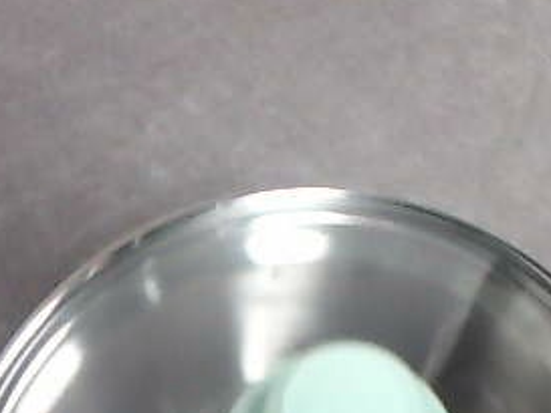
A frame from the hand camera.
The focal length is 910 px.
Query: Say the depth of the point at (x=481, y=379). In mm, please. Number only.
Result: 232
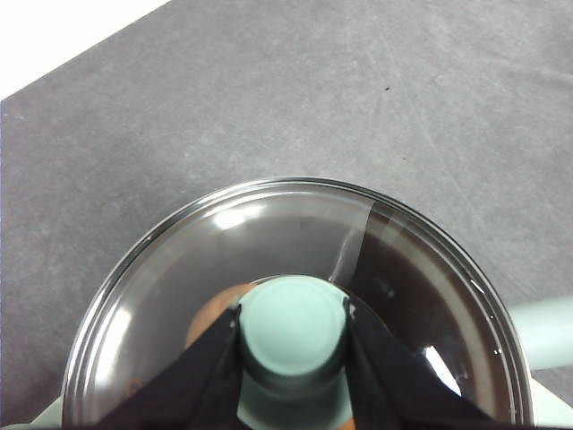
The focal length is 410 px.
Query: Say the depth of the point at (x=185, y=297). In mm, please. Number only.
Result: 166
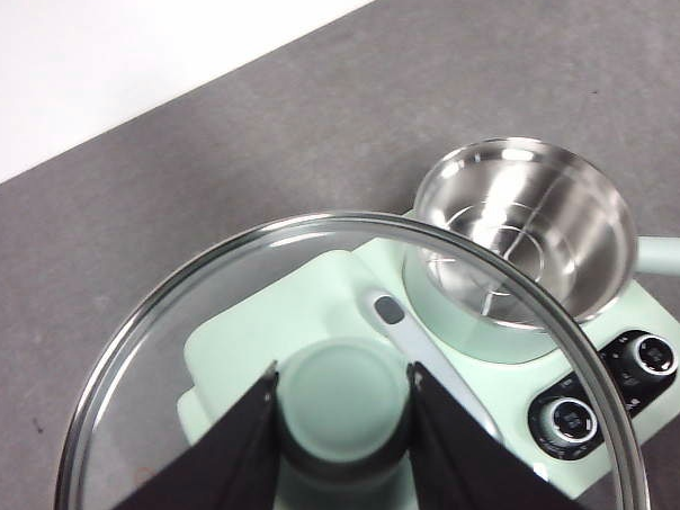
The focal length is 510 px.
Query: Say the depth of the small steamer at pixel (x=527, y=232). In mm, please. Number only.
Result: 419
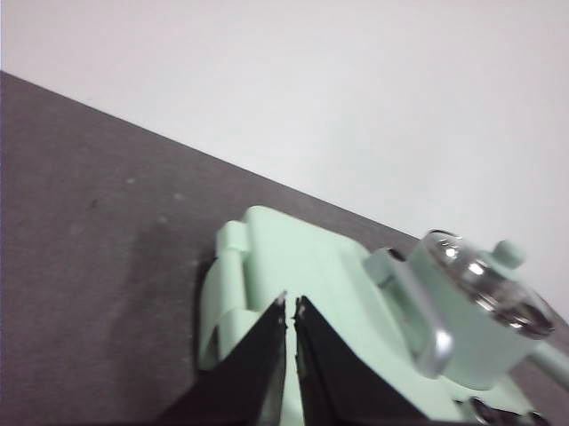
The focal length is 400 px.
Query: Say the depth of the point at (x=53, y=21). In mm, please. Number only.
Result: 581
